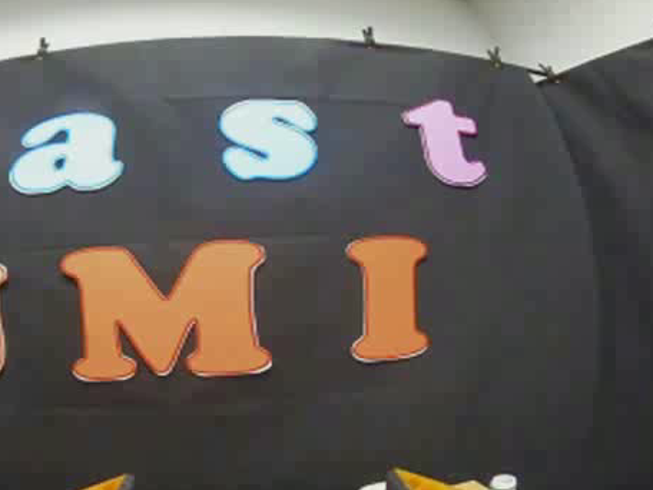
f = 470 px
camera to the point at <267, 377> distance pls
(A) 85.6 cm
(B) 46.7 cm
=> A
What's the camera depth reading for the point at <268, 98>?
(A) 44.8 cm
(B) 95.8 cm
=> B
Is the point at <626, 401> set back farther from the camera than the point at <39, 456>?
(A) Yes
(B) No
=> A
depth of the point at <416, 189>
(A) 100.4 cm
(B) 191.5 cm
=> A
